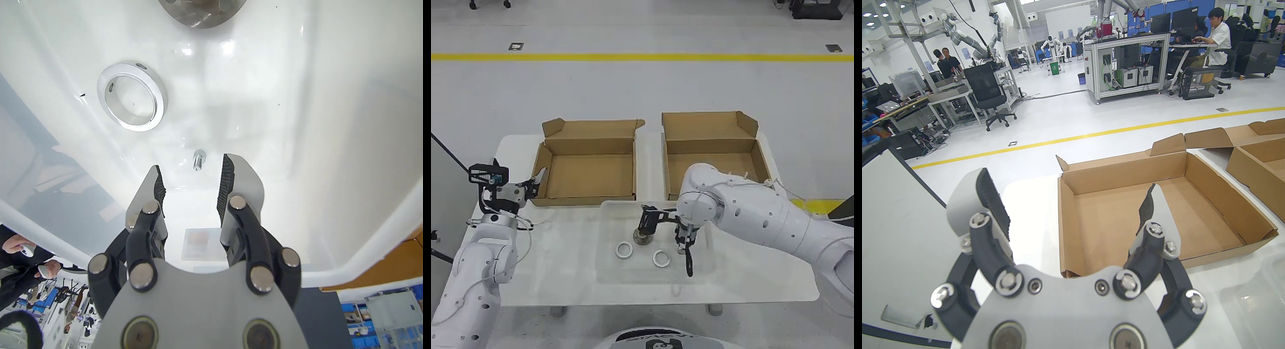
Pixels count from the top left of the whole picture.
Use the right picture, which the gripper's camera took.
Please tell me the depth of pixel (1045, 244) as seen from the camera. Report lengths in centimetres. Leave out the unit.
33.5
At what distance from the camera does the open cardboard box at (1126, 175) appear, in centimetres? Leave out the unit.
39.5
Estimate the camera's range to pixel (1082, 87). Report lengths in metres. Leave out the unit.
3.801
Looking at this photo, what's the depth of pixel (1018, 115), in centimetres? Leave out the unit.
318.9
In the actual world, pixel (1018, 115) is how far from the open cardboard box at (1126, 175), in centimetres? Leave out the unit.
326.4
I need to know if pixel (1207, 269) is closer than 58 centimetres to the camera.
yes
